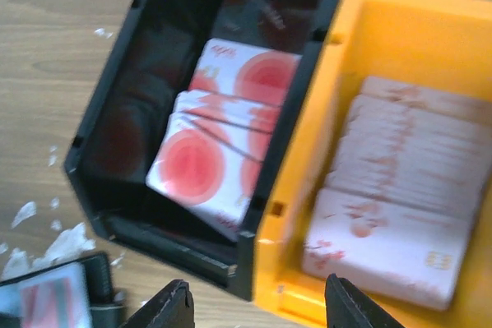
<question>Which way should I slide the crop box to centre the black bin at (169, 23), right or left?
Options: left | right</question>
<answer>left</answer>
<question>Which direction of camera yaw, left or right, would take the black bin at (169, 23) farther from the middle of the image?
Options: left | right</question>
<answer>right</answer>
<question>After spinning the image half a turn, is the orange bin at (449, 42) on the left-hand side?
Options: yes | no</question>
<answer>yes</answer>
